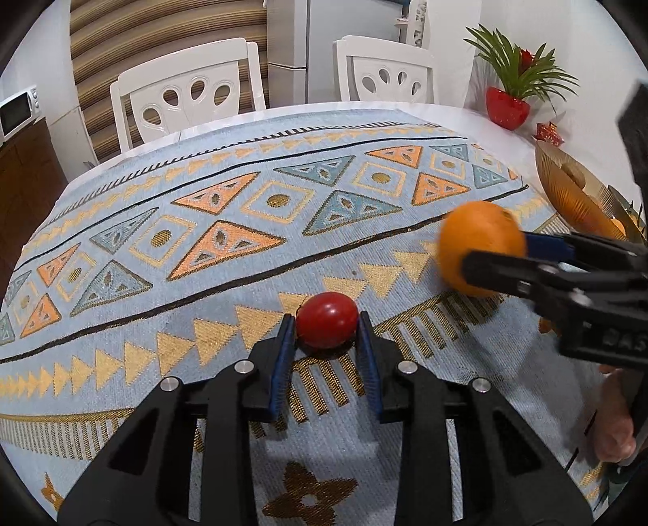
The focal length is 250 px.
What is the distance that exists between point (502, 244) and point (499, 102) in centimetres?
73.2

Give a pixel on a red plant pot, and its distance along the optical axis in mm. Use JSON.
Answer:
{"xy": [508, 113], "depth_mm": 495}

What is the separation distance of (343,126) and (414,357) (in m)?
0.322

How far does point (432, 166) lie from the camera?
0.815 ft

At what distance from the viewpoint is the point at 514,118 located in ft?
1.628

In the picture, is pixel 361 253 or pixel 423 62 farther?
pixel 423 62

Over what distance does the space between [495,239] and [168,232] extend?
222 mm

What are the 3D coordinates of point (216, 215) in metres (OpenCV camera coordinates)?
(-0.085, -0.034, 0.183)

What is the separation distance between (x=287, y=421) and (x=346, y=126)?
35.7 centimetres

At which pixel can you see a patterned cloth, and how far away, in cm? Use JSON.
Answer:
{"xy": [226, 227], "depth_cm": 17.5}

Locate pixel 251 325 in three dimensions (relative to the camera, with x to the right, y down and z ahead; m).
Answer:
(-0.040, 0.036, 0.130)

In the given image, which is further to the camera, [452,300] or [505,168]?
[505,168]

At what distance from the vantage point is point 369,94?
56.3cm

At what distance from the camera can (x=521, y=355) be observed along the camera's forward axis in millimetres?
116

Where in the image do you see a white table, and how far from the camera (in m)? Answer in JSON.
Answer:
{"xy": [457, 115], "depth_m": 0.511}

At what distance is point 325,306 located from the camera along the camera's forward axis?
0.366 feet

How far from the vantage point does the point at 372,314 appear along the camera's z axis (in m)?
0.138

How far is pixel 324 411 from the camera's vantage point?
0.102 metres

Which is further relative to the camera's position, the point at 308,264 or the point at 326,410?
the point at 308,264

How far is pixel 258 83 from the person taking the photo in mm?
470

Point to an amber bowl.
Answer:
(567, 190)
